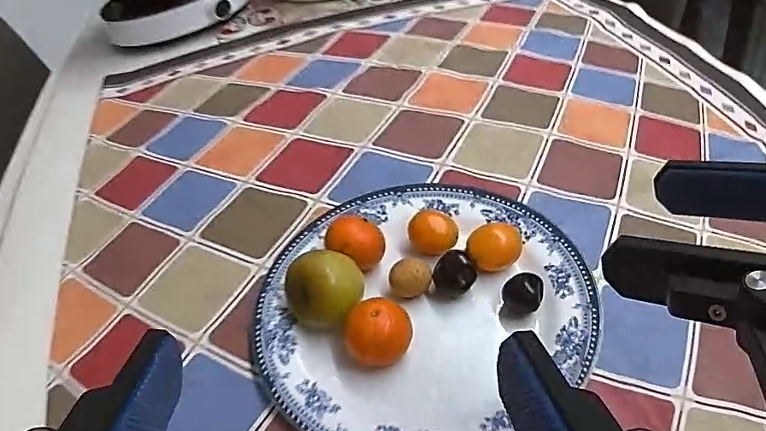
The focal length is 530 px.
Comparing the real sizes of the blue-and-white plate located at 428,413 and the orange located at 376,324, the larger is the blue-and-white plate.
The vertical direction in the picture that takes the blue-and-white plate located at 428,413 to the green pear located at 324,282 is up.
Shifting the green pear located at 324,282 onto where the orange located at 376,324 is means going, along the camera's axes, 29 mm right, 21 mm down and 17 mm back.
